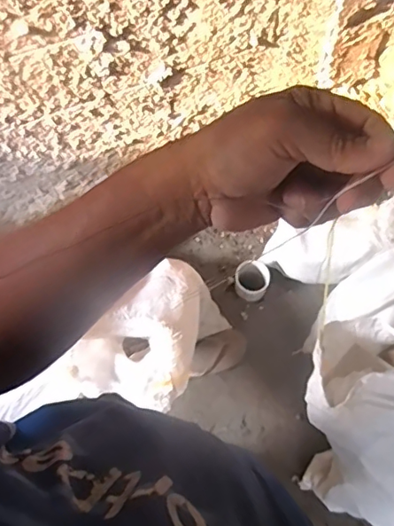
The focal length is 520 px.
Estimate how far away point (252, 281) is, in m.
1.41
